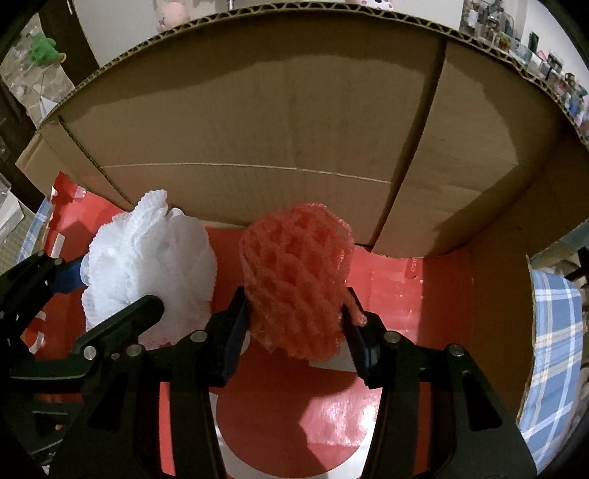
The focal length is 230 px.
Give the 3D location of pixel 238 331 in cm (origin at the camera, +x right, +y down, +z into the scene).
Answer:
(-2.3, 4.1, 8.8)

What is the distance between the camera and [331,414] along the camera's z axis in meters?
0.114

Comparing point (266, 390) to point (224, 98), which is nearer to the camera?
point (224, 98)

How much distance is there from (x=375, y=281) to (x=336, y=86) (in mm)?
129

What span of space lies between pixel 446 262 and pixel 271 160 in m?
0.135

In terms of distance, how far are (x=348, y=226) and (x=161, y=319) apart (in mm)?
112

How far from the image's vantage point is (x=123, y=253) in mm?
102

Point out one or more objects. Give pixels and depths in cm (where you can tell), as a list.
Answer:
- red foam net (296, 276)
- puff (147, 258): 10.2 cm

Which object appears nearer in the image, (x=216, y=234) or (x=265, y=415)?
(x=265, y=415)

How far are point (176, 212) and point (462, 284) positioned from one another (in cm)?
18.3

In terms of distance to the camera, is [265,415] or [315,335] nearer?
[315,335]

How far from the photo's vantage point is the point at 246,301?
0.102 meters

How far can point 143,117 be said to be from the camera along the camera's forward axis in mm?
87

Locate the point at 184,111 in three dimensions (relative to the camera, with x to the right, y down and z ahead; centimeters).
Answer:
(-4.9, -5.5, 8.3)

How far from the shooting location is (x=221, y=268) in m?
0.165

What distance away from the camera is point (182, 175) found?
0.129 meters

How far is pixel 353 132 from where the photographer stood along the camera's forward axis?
8.0cm

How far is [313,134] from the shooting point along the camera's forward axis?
85 mm
